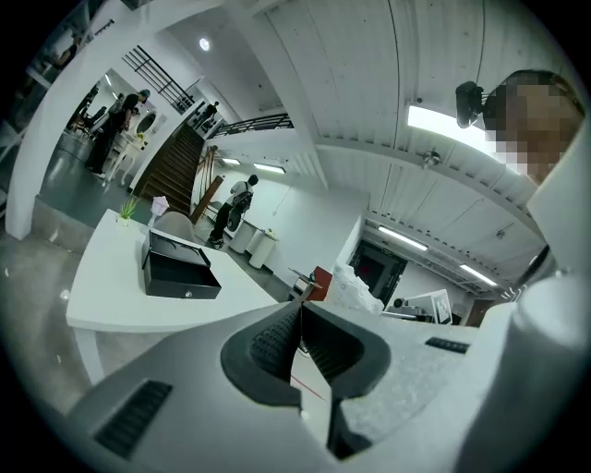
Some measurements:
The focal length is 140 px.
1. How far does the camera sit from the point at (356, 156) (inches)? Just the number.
79.8
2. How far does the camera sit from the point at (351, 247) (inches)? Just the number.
131.9
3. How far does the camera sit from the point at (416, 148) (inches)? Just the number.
49.4
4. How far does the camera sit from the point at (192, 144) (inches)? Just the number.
141.2
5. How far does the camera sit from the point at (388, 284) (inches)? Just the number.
166.4
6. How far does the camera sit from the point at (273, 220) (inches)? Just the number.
134.0
